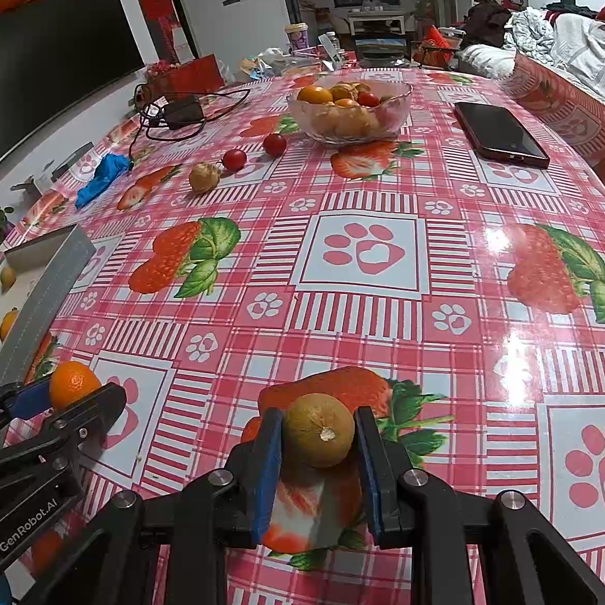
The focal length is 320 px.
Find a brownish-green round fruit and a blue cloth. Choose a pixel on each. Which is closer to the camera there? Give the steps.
Brownish-green round fruit: pixel (319, 428), depth: about 10.0 cm
Blue cloth: pixel (113, 164), depth: about 34.8 cm
Comparison: 10.0 < 34.8
Answer: brownish-green round fruit
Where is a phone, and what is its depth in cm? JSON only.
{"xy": [496, 134], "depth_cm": 23.8}
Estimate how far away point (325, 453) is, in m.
0.100
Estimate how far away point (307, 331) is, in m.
0.156
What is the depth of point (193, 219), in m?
0.236
